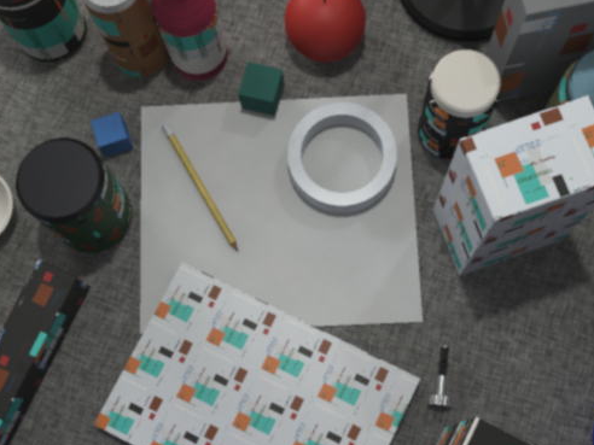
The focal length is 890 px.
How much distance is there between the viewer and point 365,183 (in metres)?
0.83

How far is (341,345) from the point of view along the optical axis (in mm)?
777

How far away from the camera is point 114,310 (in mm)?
812

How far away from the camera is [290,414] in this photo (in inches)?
30.03

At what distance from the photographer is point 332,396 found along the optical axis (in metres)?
0.77

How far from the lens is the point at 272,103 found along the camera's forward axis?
32.44 inches

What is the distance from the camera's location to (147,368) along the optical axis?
0.78 m

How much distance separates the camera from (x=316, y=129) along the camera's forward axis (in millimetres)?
841

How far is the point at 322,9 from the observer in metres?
0.81
